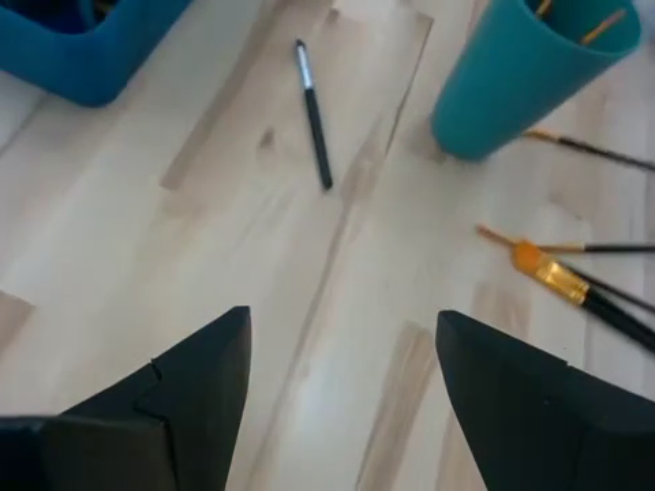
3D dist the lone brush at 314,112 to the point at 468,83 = 10.6 centimetres
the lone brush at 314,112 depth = 32.3 centimetres
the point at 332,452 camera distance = 24.1 centimetres
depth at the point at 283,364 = 25.2 centimetres
